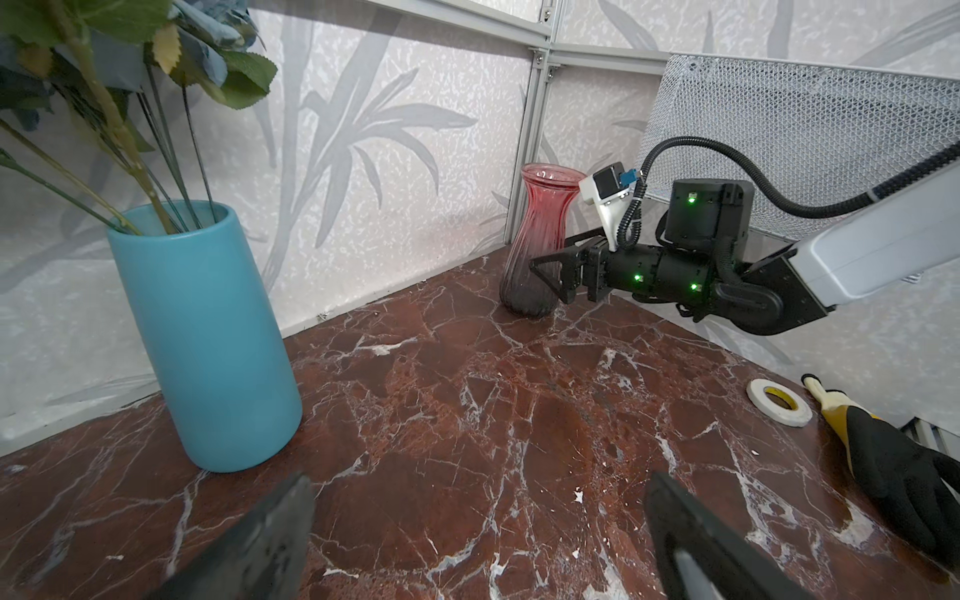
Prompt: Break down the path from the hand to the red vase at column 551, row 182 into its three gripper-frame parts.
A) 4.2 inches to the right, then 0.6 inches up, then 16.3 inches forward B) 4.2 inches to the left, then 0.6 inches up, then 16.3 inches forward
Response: A

